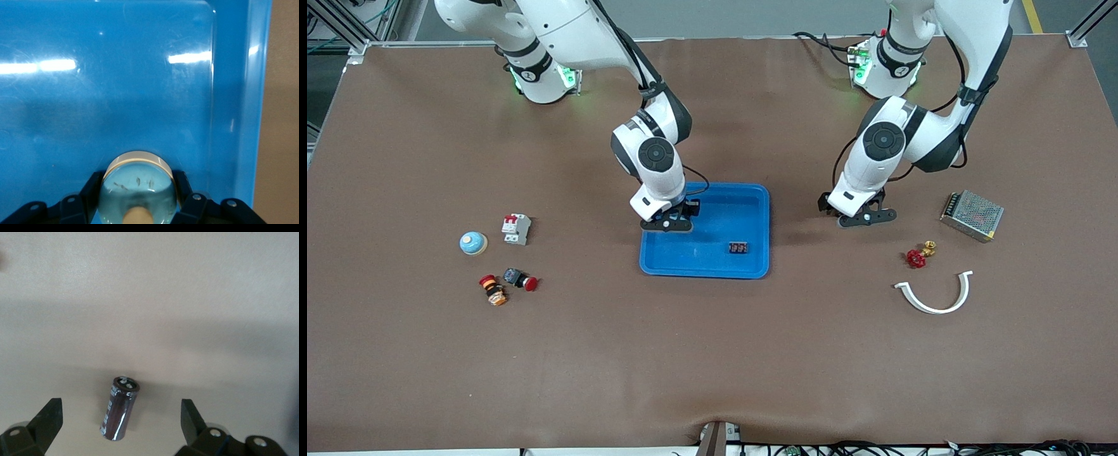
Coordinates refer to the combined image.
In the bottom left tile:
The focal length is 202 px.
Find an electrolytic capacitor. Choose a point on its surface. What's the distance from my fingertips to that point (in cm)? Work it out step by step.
Where the fingertips would meet: at (121, 409), depth ≈ 16.4 cm
Electrolytic capacitor: at (118, 408), depth ≈ 20.2 cm
Ahead = object depth - fingertip depth = 20.2 - 16.4 = 3.8 cm
Right of the fingertips ≈ -0.5 cm
Down from the fingertips ≈ 1.4 cm
Total distance = √(ahead² + right² + down²) = √(3.8² + (-0.5)² + 1.4²) = 4.1 cm
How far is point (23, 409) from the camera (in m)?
0.250
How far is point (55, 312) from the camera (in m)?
0.223
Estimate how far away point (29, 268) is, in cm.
21.7
